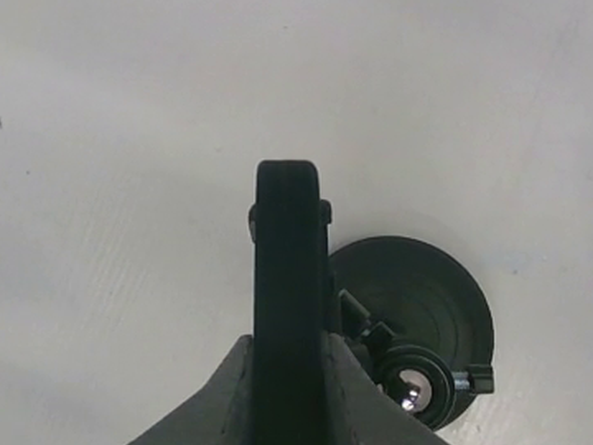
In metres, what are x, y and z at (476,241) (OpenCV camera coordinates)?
(0.103, 0.011, 0.369)

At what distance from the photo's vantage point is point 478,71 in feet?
1.260

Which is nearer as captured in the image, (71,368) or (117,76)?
(71,368)

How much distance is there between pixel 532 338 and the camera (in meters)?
0.359

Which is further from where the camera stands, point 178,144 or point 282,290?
point 178,144

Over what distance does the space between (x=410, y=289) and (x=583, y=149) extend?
0.432 ft

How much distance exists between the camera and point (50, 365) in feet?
1.203

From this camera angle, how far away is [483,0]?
39.1 cm

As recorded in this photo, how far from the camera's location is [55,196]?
382mm

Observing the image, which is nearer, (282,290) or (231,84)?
(282,290)

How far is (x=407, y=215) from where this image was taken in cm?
37.2

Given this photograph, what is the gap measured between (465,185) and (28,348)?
0.888ft

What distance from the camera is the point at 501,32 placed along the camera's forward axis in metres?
0.387

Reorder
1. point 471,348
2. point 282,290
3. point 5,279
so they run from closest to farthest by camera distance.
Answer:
point 282,290
point 471,348
point 5,279

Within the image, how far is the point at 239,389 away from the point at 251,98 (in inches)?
11.81

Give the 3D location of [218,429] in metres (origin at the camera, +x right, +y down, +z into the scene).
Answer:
(-0.011, 0.029, 0.087)

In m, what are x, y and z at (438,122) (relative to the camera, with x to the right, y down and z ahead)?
(0.083, -0.058, 0.380)

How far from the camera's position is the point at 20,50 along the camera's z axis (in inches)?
15.62

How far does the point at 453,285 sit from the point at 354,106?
11.9cm

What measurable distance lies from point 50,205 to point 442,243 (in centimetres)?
23.1

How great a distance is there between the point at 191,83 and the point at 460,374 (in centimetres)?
22.8

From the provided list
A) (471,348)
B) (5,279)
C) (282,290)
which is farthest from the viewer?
(5,279)

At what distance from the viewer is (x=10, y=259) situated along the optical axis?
377 millimetres
